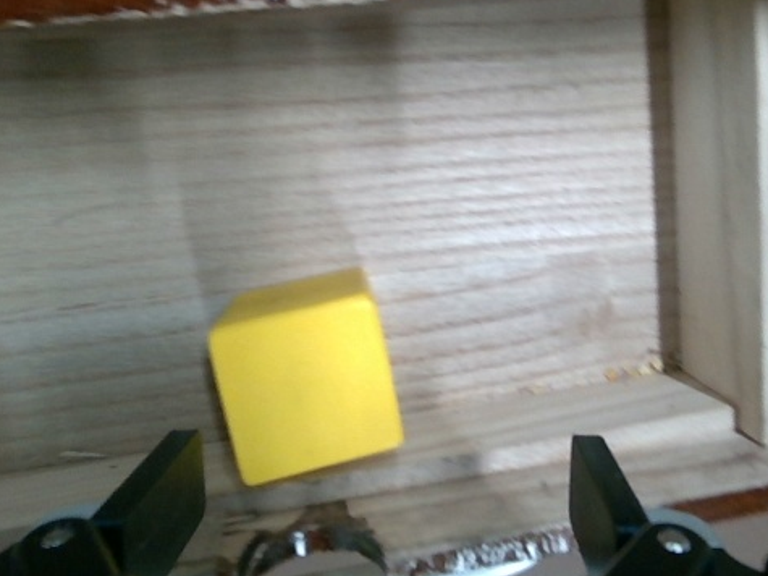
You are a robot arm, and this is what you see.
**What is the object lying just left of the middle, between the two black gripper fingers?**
A yellow block

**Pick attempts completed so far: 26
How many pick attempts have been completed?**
26 pick attempts have been completed.

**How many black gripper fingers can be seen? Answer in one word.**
Two

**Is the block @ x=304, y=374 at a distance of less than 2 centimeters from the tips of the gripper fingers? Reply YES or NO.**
NO

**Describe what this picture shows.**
A yellow block sits in an open wooden drawer or box, with two black gripper fingers at the bottom of the view.

